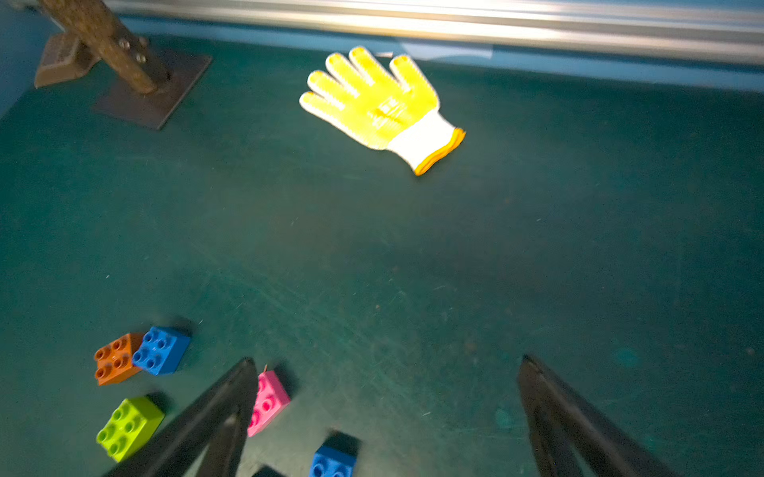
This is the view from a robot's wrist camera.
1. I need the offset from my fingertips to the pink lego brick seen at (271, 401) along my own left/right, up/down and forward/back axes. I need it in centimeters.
Getting the fingertips onto the pink lego brick seen at (271, 401) requires moving 9.8 cm to the left, 13.4 cm down and 8.1 cm forward.
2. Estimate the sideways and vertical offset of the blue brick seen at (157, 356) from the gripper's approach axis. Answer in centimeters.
The in-plane displacement from the gripper axis to the blue brick seen at (157, 356) amounts to 21.8 cm to the left and 12.4 cm down.
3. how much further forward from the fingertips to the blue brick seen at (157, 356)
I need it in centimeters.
Counting only the direction the gripper points, the blue brick seen at (157, 356) is ahead of the jaw tips by 11.5 cm.
